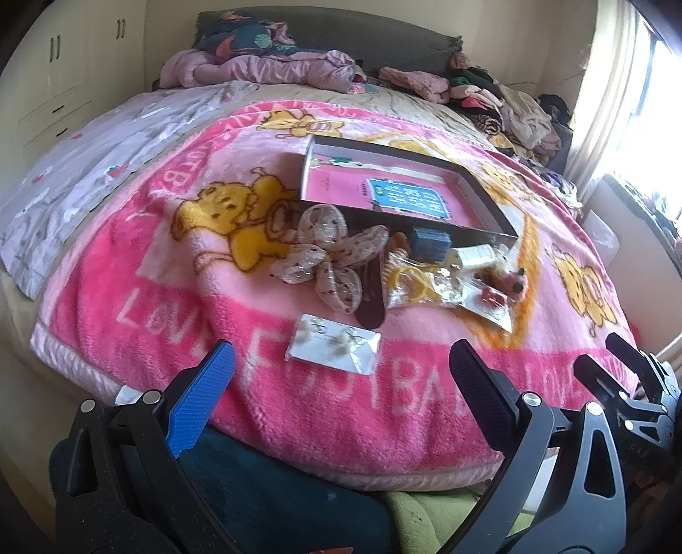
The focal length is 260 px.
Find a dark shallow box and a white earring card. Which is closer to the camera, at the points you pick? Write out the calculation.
Dark shallow box: at (481, 194), depth ~ 40.6 cm
White earring card: at (335, 343), depth ~ 20.4 cm
Comparison: 20.4 < 40.6
Closer: white earring card
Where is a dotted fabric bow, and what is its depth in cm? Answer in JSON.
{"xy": [328, 256], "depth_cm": 24.7}
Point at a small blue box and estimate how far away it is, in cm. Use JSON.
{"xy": [431, 243], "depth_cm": 27.6}
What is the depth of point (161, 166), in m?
0.361
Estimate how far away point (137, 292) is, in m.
0.211
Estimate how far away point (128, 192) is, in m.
0.304
